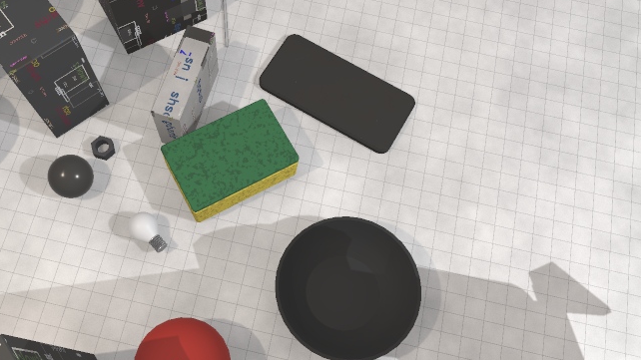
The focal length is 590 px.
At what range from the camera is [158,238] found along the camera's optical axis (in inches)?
20.02

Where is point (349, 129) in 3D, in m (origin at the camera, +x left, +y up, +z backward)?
(-0.028, 0.049, -0.577)

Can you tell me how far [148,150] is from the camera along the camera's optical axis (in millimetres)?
554

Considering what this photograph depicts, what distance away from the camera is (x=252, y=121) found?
53.3 centimetres

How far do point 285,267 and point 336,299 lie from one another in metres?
0.058

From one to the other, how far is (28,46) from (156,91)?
147 mm

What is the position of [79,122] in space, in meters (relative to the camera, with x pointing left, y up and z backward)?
(0.233, 0.056, -0.552)

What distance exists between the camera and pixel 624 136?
617mm

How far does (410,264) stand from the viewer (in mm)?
512

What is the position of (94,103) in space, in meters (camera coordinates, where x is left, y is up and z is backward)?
(0.215, 0.073, -0.546)

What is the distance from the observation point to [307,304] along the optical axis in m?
0.518

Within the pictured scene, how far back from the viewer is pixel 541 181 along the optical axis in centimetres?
59.0

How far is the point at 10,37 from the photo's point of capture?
17.57 inches

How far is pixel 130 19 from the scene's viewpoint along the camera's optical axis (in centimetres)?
54.2
